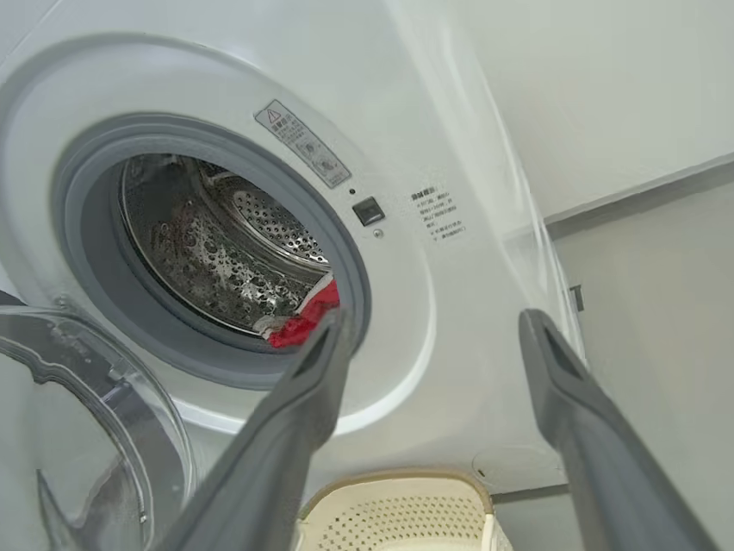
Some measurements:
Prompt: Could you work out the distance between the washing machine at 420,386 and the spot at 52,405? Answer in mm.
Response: 394 mm

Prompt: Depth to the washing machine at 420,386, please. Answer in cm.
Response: 44.6 cm

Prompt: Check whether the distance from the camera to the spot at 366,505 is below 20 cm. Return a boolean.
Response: false

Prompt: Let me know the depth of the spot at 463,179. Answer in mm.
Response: 322 mm

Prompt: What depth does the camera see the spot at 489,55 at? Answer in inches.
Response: 31.5 in

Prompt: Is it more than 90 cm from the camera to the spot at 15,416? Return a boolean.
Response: false

